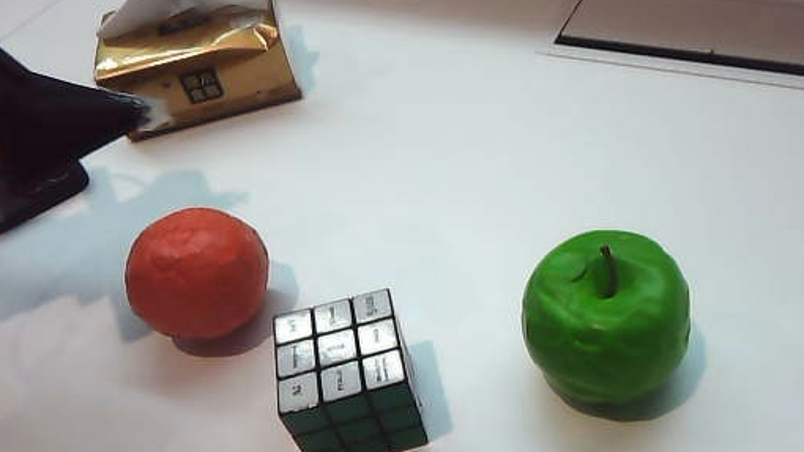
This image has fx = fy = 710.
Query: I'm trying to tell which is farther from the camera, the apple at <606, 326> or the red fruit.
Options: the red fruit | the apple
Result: the red fruit
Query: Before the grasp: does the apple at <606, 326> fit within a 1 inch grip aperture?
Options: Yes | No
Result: No
